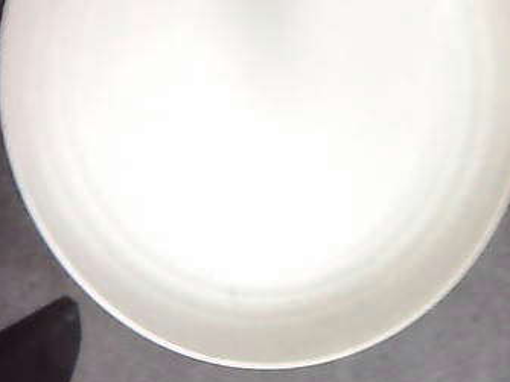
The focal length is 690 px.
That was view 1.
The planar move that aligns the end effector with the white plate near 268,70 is 3 cm to the left and 1 cm up.
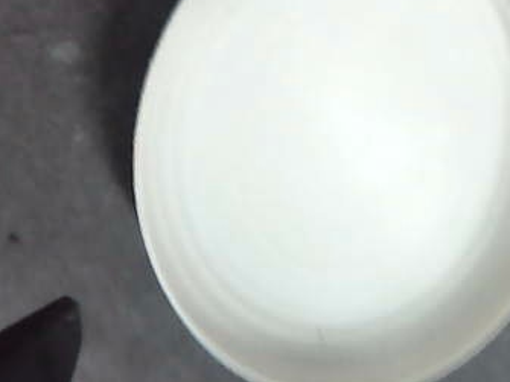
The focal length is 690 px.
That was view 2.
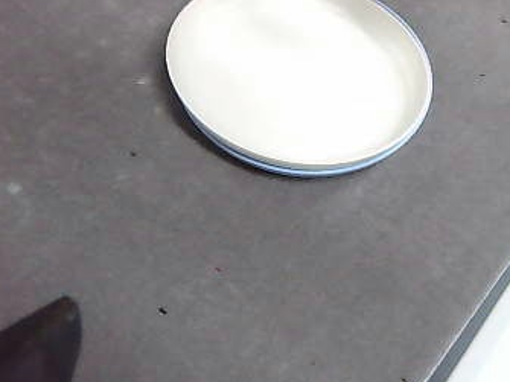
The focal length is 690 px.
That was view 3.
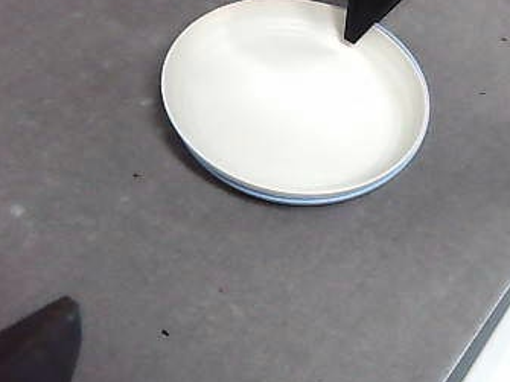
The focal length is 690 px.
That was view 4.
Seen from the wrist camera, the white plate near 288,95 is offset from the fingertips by 4 cm to the left.
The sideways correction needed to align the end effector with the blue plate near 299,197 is 3 cm to the left.
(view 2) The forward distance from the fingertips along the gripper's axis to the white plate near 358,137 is 17 cm.
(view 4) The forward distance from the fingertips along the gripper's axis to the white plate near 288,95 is 42 cm.
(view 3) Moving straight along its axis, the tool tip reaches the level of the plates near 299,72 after 43 cm.
